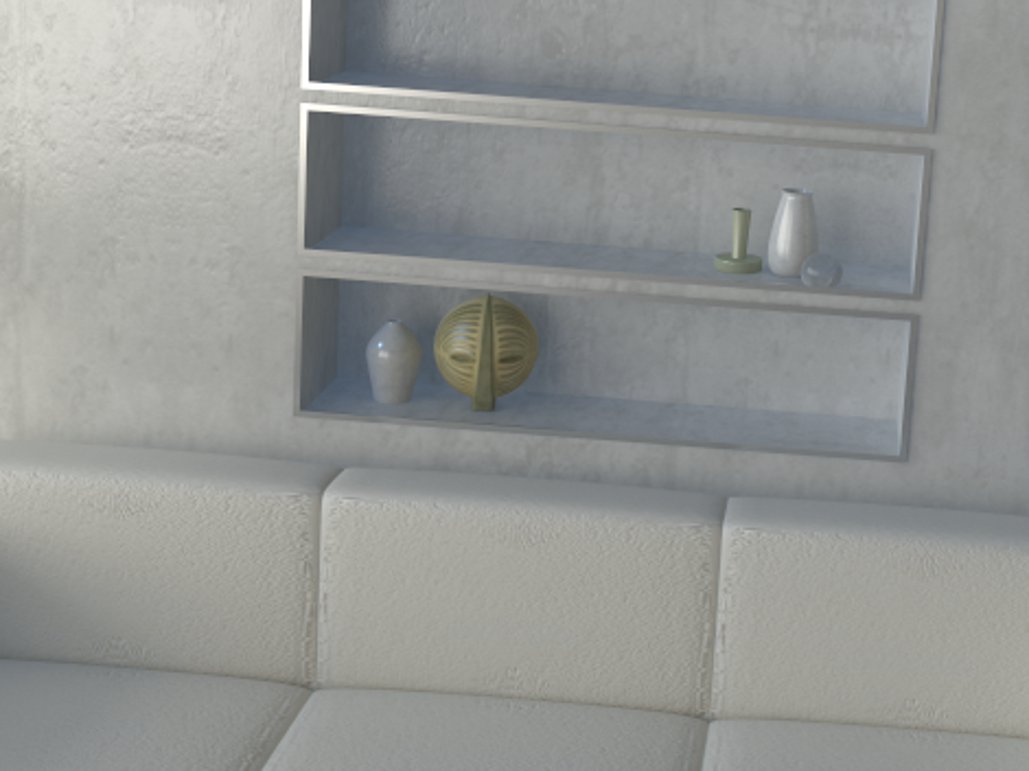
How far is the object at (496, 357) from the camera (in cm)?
302.5
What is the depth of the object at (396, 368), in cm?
305.8
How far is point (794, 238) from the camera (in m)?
2.959
